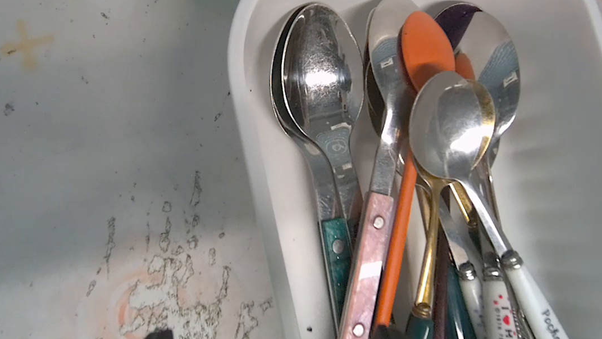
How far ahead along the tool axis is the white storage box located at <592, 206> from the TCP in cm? 8.3 centimeters
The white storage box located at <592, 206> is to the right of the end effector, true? Yes
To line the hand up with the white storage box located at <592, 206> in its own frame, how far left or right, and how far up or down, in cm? Right 15.5 centimeters / down 2.9 centimeters
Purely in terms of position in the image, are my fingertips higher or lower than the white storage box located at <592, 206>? Lower
